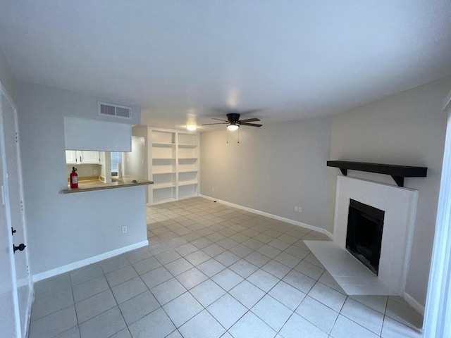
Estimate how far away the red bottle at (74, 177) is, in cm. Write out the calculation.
Edge pixels: (73, 166), (74, 188)
Physical span ≈ 31.1 cm
Span in the image = √((74 - 73)² + (188 - 166)²) = 22 px
Focal length ≈ 180 px
Depth = focal length · physical span / span in the image = 180 · 31.1 / 22 = 254.5 cm
